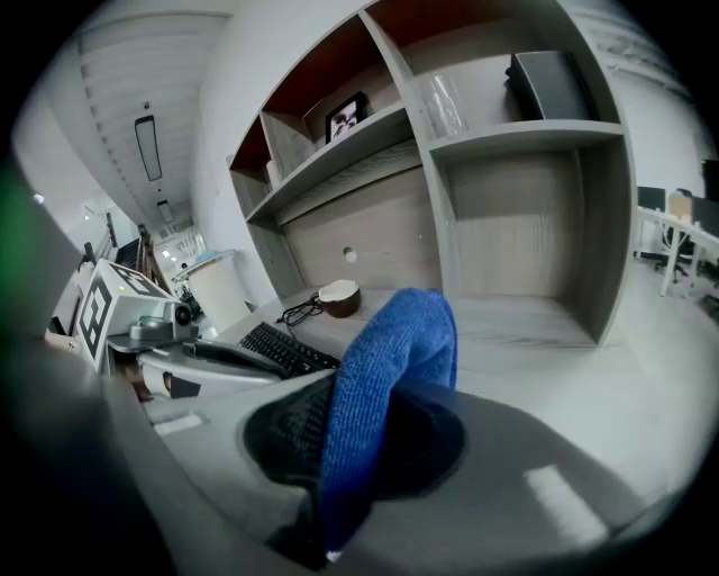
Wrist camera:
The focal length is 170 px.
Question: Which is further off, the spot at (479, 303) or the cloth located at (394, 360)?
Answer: The spot at (479, 303).

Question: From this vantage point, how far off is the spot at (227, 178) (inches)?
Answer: ~34.2 inches.

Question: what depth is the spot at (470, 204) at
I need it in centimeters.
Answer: ~26.7 centimeters.

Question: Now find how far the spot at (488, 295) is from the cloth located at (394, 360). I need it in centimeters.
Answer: ~35.1 centimeters.

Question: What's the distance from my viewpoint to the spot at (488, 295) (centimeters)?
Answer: ~31.5 centimeters.

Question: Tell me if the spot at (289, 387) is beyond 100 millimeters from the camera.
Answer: Nope.

